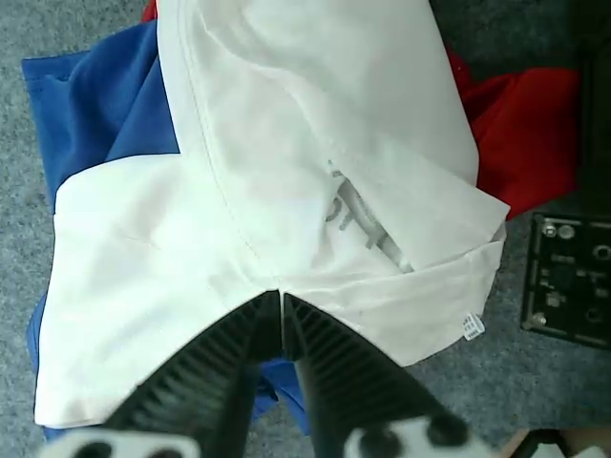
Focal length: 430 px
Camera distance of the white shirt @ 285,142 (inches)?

Around 7.4 in

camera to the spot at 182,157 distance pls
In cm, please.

Around 19.6 cm

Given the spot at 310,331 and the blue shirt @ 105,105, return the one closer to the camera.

The spot at 310,331

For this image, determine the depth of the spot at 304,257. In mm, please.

Around 187 mm

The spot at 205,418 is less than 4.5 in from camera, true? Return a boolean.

True

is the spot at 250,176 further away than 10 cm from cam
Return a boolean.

True

